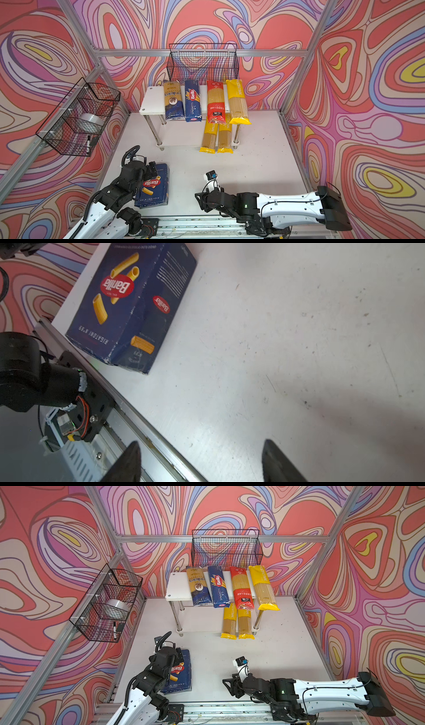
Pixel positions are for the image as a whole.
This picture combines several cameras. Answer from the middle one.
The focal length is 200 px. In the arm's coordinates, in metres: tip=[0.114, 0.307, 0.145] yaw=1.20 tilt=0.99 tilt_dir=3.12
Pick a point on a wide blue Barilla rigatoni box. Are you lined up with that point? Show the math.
Wide blue Barilla rigatoni box: at (123, 295)
Where the gripper would land if it went straight down: (256, 443)
Error right in the image ≈ -0.145 m
Error up in the image ≈ 0.177 m
Image right, in the arm's axes = (cos(yaw), sin(yaw)) = (cos(1.20), sin(1.20)) = (0.362, 0.932)
Image up, in the arm's axes = (-sin(yaw), cos(yaw)) = (-0.932, 0.362)
Move = error right × image right + error up × image up = -0.145 × (0.362, 0.932) + 0.177 × (-0.932, 0.362) = (-0.217, -0.071) m
New position = tip + move = (0.114, 0.307) + (-0.217, -0.071) = (-0.103, 0.236) m
Distance to move = √((-0.217)² + (-0.071)²) = 0.228 m
Lined up (within 0.02 m)? 0.228 ≥ 0.02, so no
